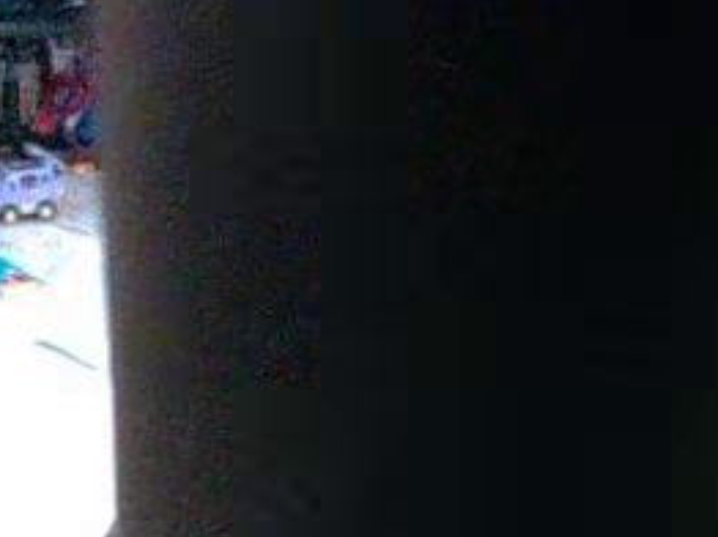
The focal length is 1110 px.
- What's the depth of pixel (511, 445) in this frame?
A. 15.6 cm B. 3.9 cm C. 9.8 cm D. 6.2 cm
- D
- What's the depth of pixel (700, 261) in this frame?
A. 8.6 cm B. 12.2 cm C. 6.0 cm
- C
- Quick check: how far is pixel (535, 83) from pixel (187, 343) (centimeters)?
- 2.4 cm
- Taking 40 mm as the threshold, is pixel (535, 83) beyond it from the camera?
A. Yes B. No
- A
